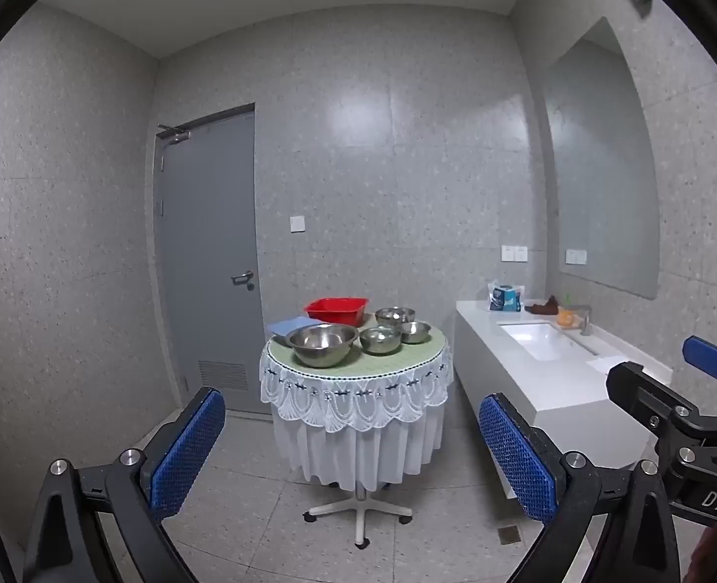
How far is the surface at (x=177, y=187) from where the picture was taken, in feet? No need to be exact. approximately 6 ft
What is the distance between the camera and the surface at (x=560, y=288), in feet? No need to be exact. approximately 5 ft
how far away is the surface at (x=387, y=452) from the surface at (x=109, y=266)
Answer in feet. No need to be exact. approximately 6 ft
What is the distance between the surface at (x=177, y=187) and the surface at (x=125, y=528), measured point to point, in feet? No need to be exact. approximately 8 ft
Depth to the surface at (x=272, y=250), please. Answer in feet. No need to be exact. approximately 6 ft
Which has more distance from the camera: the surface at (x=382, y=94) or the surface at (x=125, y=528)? the surface at (x=382, y=94)
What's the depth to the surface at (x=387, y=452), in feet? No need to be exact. approximately 3 ft
